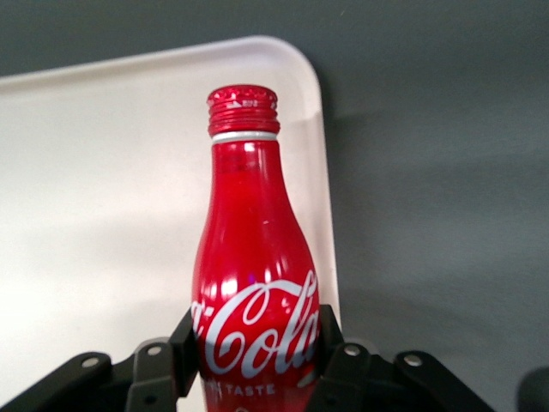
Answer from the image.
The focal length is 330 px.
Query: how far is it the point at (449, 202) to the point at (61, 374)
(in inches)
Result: 7.6 inches
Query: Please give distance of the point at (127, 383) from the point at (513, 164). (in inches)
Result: 8.1 inches
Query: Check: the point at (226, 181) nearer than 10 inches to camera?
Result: yes
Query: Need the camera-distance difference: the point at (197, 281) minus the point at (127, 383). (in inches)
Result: 1.3 inches
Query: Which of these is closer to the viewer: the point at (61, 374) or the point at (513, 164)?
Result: the point at (61, 374)
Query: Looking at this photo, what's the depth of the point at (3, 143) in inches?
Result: 8.5 inches
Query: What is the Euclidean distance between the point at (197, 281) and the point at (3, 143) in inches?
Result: 7.7 inches
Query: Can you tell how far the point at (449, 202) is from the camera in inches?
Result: 7.4 inches
